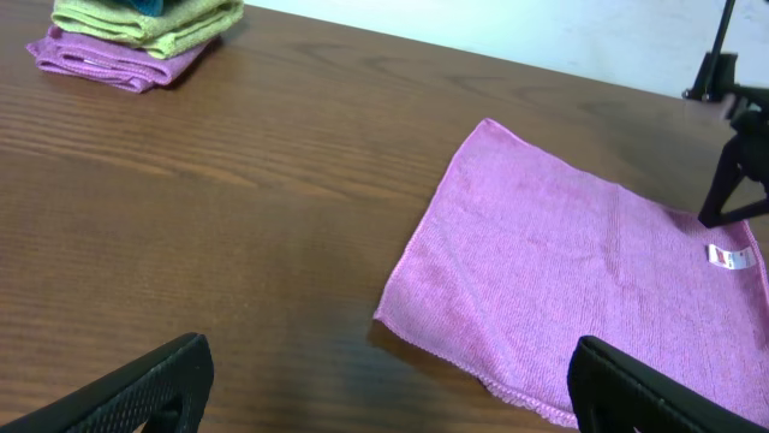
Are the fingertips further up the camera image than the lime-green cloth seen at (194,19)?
no
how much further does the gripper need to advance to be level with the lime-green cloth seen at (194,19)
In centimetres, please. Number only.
36.2
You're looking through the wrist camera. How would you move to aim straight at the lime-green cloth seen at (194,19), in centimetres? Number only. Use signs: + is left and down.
(19.4, -7.9)
